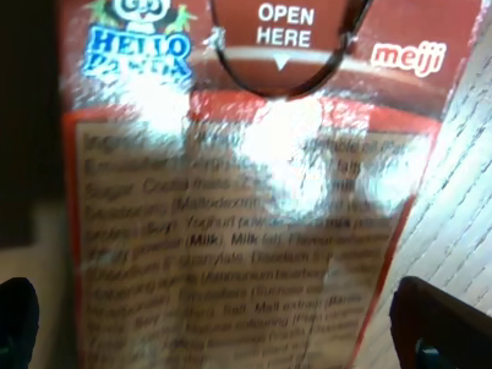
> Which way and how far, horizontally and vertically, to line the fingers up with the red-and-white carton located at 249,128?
right by 6 mm, up by 52 mm
